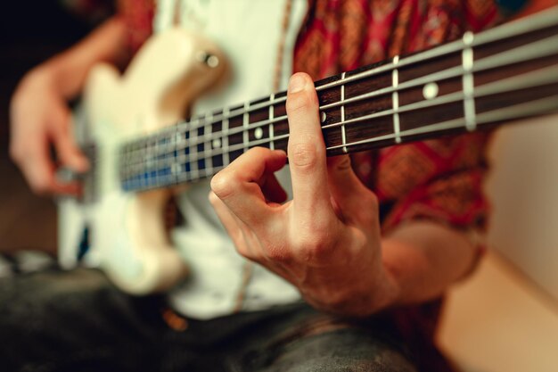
Question: Give the depth of the point at (307, 34) relative to the camera.
Answer: approximately 25.7 inches

Question: I want to know how far the white guitar body at (119, 123) is from the camera.
Answer: approximately 32.4 inches

Question: Depth estimate for the point at (379, 18), please.
Answer: approximately 25.1 inches

Question: how far between the point at (406, 210) and the white guitar body at (119, 123)
Answer: approximately 15.8 inches

